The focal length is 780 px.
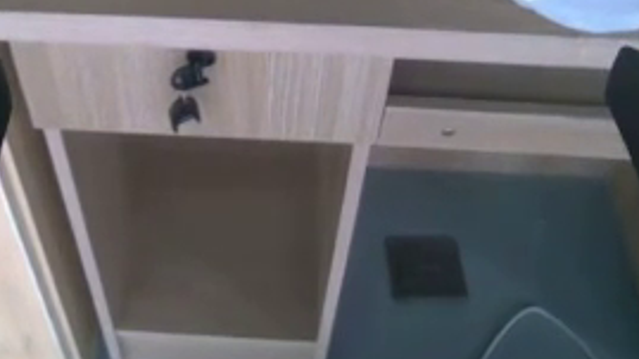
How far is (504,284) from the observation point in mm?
1169

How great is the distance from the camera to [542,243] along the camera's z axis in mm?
1214

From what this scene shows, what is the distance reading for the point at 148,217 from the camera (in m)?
1.033

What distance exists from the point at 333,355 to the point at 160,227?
0.951 feet

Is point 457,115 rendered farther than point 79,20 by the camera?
Yes

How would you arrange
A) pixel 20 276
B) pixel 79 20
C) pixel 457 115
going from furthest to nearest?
pixel 20 276 > pixel 457 115 > pixel 79 20

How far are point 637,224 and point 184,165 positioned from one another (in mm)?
672

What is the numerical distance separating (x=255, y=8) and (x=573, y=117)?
0.880ft

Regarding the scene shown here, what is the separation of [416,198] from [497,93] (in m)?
0.604

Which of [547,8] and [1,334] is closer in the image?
[547,8]

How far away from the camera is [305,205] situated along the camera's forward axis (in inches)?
42.37

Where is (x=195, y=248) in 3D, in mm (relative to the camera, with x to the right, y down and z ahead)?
(-164, 89, 1021)

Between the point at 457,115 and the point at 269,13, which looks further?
the point at 457,115

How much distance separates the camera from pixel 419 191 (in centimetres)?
123.4

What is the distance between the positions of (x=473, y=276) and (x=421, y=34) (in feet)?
2.282

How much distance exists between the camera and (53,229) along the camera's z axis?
777 millimetres

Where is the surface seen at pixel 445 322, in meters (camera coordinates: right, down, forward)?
(0.169, 0.194, 1.125)

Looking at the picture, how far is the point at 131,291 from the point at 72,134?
0.351 metres

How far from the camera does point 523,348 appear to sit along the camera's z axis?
3.681ft

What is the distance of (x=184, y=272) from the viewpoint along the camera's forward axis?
1.003m

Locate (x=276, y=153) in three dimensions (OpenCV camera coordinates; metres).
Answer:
(-0.065, -0.039, 1.126)

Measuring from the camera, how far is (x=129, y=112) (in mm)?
596

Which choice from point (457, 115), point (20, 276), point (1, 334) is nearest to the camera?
point (457, 115)
